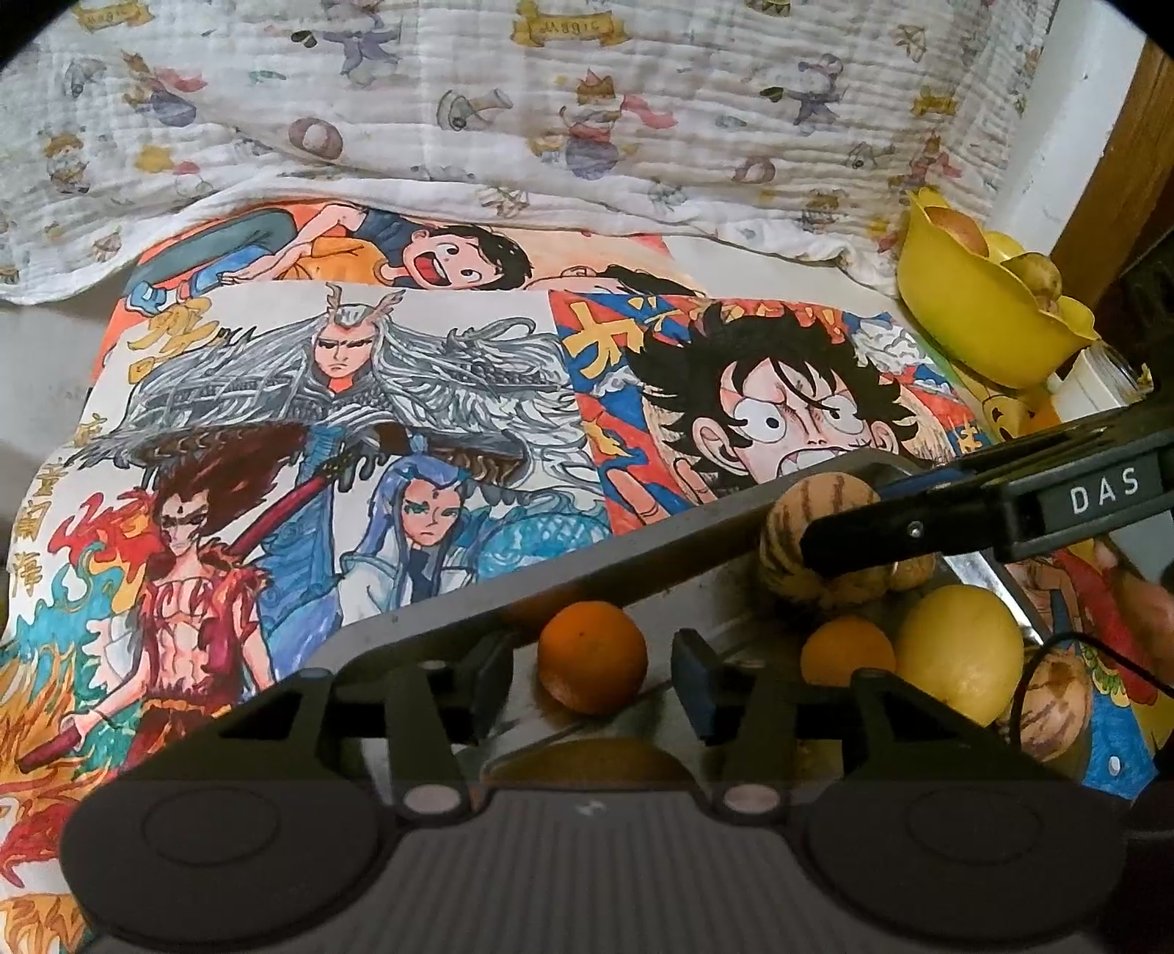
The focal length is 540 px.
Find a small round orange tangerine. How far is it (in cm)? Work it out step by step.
Location: (593, 654)
Edges: (592, 601), (592, 715)
Apparent span = 715 - 601 = 114 px
True span ≈ 3.4 cm
Distance = focal length · true span / apparent span = 540 · 3.4 / 114 = 16.1 cm
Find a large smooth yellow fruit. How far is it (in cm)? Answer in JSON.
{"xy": [960, 643], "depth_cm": 14.6}
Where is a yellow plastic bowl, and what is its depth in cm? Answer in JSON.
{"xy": [972, 306], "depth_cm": 31.3}
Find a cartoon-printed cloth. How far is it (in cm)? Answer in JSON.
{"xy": [780, 127], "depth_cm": 31.0}
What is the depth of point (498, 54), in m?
0.24
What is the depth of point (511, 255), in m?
0.32
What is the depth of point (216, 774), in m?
0.05
